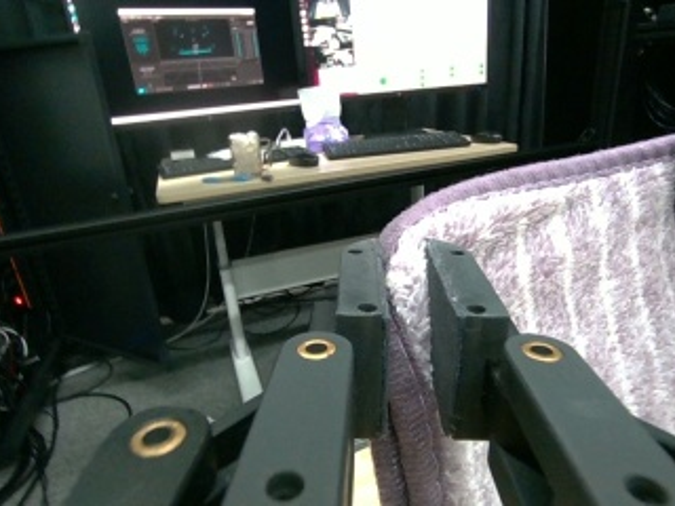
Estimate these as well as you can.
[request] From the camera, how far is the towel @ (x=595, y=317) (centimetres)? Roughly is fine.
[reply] The depth is 12 cm.
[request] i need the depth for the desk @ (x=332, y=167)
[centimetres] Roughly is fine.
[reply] The camera is 121 cm from the desk @ (x=332, y=167).
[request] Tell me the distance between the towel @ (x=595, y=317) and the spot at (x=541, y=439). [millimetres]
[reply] The distance is about 82 mm.
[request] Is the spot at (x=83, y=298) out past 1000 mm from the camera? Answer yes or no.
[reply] yes
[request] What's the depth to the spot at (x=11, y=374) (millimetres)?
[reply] It's roughly 1498 mm from the lens.
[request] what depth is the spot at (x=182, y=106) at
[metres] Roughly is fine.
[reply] Estimated at 1.37 m.
